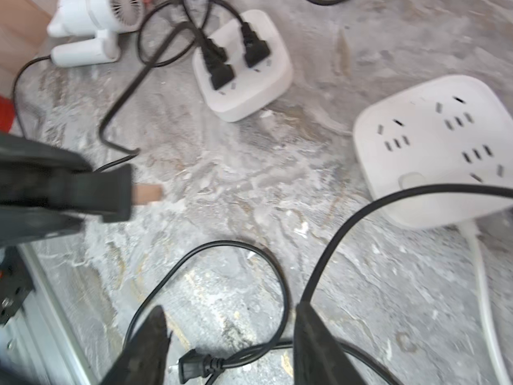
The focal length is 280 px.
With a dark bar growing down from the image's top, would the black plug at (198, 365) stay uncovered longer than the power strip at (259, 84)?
Yes
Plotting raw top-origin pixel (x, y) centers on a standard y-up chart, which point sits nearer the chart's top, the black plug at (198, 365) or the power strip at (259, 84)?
The black plug
